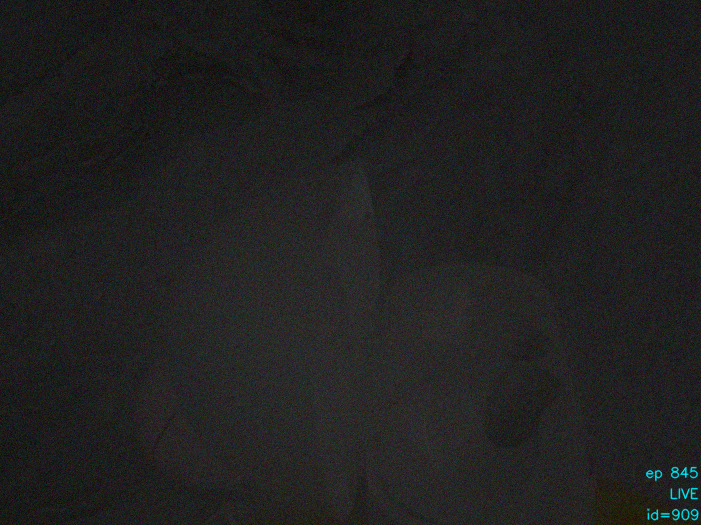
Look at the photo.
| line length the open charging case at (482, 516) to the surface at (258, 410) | 2.0 cm |
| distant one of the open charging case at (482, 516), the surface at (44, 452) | the surface at (44, 452) |
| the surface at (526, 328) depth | 8.6 cm |
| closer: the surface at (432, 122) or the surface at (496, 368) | the surface at (496, 368) |
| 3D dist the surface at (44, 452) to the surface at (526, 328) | 22.0 cm |
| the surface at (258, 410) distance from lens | 6.4 cm |
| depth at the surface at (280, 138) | 31.9 cm |
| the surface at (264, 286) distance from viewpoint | 6.8 cm |
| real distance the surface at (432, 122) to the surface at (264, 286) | 26.6 cm |
